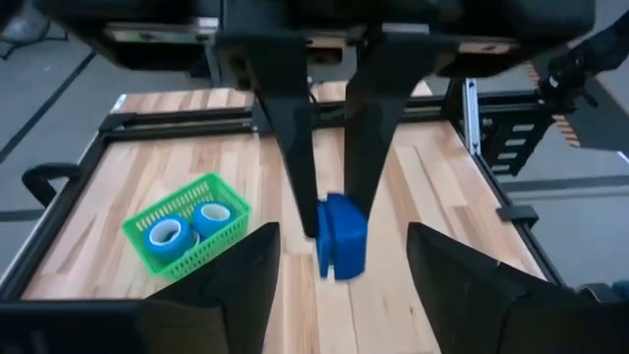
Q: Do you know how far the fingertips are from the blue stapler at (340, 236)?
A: 0.009 m.
